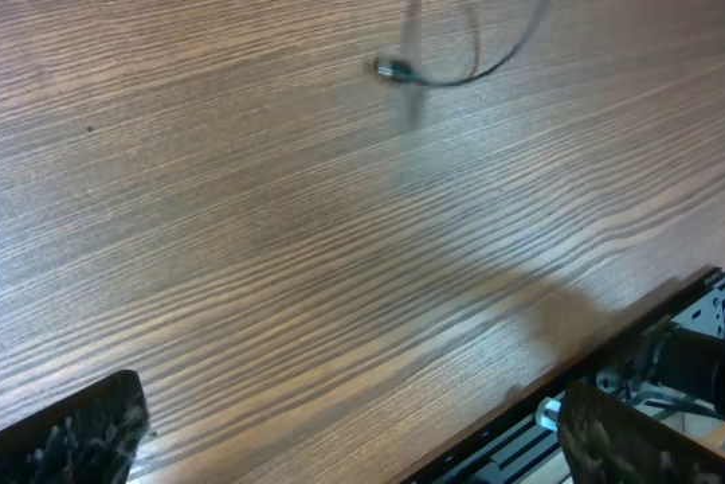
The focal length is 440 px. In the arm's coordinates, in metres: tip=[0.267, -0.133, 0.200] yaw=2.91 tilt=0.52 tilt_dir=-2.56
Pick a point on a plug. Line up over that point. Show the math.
Plug: pixel (392, 69)
Going straight down, the gripper lands at: (239, 266)
Gap right in the image ≈ 0.113 m
Gap up in the image ≈ 0.144 m
Image right, in the arm's axes = (cos(yaw), sin(yaw)) = (cos(2.91), sin(2.91)) = (-0.973, 0.230)
Image up, in the arm's axes = (-sin(yaw), cos(yaw)) = (-0.230, -0.973)
Move = gap right × image right + gap up × image up = 0.113 × (-0.973, 0.230) + 0.144 × (-0.230, -0.973) = (-0.143, -0.114) m
Goal = tip + move = (0.267, -0.133) + (-0.143, -0.114) = (0.124, -0.247) m
Length of the move = √((-0.143)² + (-0.114)²) = 0.183 m
Lined up already (within 0.02 m)? 0.183 ≥ 0.02, so no
